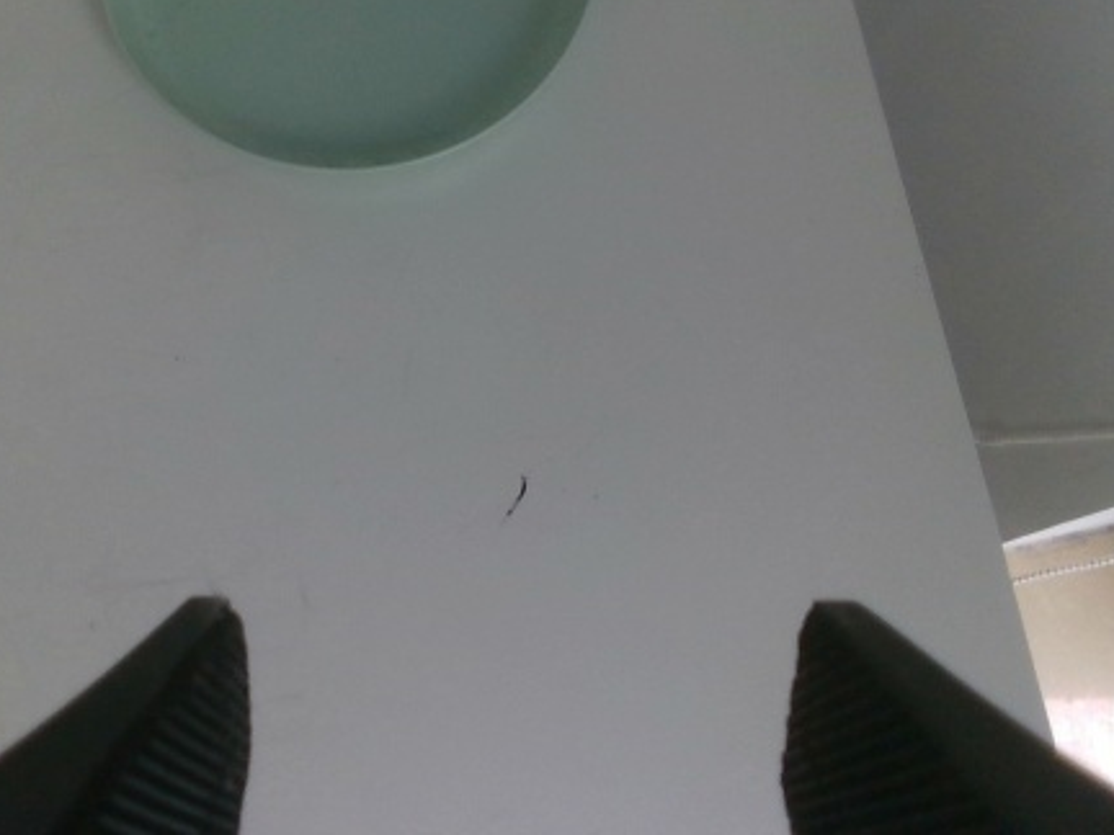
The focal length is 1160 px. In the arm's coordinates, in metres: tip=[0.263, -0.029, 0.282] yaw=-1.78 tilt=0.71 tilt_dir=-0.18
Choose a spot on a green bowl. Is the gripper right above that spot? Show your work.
Green bowl: pixel (344, 14)
Spot straight below the gripper: (498, 774)
Offset right in the picture: about -0.059 m
Offset up in the picture: about 0.281 m
Picture right, in the arm's axes = (cos(yaw), sin(yaw)) = (cos(-1.78), sin(-1.78)) = (-0.208, -0.978)
Picture up, in the arm's axes = (-sin(yaw), cos(yaw)) = (0.978, -0.208)
Move = offset right * picture right + offset up * picture up = -0.059 * (-0.208, -0.978) + 0.281 * (0.978, -0.208) = (0.287, -0.001) m
New position = tip + move = (0.263, -0.029) + (0.287, -0.001) = (0.550, -0.030) m
Length of the move = sqrt(0.287^2 + (-0.001)^2) = 0.287 m
Lined up (within 0.02 m)? 0.287 >= 0.02, so no
